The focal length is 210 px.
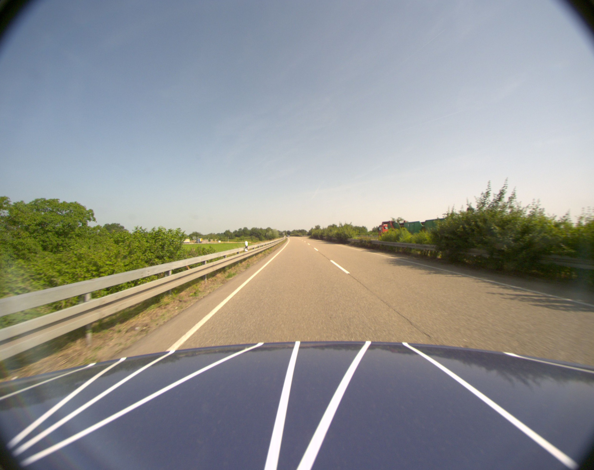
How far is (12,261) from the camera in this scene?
2746cm

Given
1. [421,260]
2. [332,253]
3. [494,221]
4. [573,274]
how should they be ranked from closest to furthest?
1. [573,274]
2. [494,221]
3. [421,260]
4. [332,253]

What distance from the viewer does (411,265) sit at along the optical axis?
10030 millimetres

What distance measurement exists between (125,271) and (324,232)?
49.2m

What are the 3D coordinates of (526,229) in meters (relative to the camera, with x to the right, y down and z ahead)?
(7.52, -0.26, 6.87)

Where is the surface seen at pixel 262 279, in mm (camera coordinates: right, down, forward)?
(-1397, 1629, 8039)

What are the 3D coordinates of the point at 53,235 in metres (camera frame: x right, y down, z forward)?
(-47.95, -0.39, 40.91)

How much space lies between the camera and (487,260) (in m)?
8.03

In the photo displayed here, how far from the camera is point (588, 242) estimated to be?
200 inches

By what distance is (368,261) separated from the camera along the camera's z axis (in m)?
11.9

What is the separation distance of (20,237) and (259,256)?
137 ft

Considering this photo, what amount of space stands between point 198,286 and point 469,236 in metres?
10.6

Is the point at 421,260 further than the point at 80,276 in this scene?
Yes

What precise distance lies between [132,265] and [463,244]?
12.6 metres

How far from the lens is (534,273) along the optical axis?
21.0 feet

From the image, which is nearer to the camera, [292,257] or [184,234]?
[184,234]

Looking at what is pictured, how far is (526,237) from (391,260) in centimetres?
591

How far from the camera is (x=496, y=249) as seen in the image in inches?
286

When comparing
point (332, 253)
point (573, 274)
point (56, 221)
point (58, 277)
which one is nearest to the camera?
point (573, 274)

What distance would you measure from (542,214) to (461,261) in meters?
3.00

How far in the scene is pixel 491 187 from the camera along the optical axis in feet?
28.0

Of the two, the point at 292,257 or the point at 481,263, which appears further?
the point at 292,257

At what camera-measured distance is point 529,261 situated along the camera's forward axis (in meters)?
6.17
